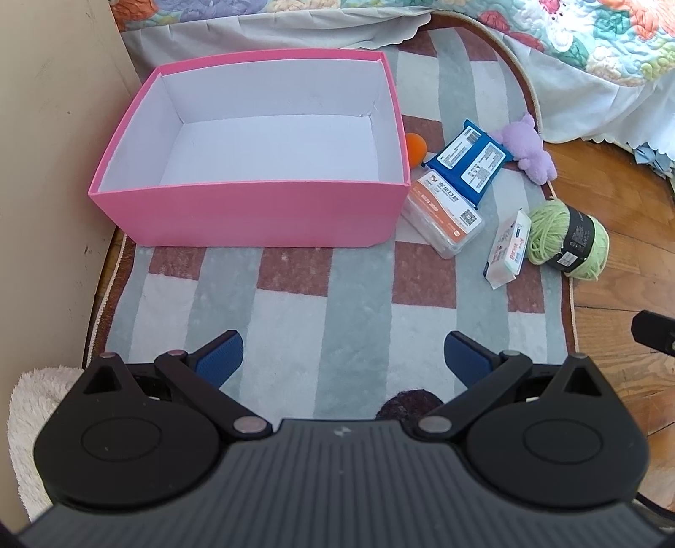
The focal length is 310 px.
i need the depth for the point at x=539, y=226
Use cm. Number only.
30
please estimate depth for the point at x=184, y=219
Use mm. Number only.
261
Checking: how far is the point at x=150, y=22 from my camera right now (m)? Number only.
0.27
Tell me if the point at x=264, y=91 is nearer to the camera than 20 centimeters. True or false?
false
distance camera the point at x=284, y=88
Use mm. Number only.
350
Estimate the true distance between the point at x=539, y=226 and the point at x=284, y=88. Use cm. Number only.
34
